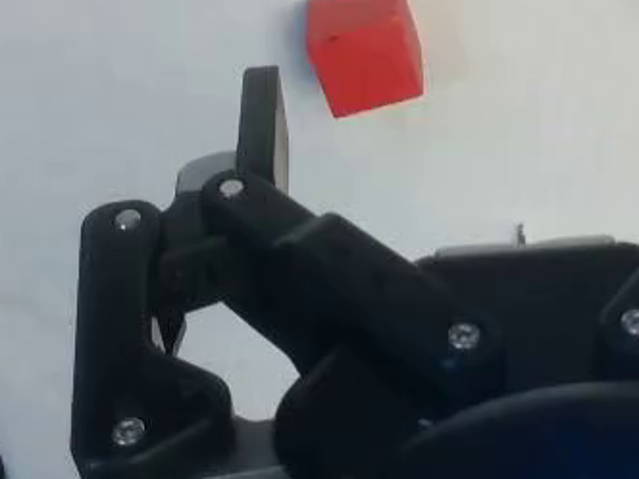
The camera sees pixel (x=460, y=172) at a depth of 696 mm.
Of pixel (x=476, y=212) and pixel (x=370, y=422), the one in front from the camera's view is pixel (x=370, y=422).
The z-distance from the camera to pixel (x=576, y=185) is 700 mm.
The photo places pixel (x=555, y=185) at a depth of 701 mm.
